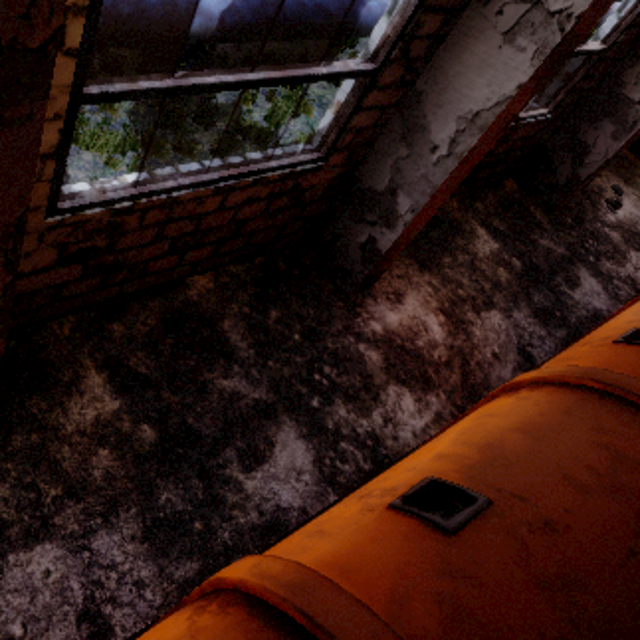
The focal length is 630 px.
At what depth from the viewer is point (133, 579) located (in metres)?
4.43

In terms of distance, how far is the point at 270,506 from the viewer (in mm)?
5287

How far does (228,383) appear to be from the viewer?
19.1ft

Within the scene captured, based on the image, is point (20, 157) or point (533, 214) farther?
point (533, 214)

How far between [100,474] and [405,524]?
8.06 feet

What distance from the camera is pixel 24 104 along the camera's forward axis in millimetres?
2245

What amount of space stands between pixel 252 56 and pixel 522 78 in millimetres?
5555

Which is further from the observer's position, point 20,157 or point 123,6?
point 123,6

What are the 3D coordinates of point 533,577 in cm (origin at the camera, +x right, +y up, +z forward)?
(99, -123, 334)

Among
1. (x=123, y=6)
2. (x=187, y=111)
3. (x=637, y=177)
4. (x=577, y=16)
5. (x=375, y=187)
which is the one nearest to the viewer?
(x=577, y=16)

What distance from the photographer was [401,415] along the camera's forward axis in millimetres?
6781

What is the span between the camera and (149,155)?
7607 mm

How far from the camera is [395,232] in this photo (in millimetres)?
6560

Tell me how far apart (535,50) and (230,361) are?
11.9 feet

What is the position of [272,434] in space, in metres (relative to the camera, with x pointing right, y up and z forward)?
(-0.46, -1.01, 5.71)

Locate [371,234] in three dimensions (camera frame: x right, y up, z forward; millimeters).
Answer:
(491, 905, 6768)

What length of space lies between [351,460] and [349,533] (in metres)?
2.54

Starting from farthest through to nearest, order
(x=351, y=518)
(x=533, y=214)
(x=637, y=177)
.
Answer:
1. (x=637, y=177)
2. (x=533, y=214)
3. (x=351, y=518)

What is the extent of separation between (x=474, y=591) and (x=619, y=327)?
377 cm

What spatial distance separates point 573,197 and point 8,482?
29.6 ft

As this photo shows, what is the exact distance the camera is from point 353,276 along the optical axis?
7108 millimetres

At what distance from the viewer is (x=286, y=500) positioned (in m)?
5.39

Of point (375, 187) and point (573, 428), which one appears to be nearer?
point (573, 428)
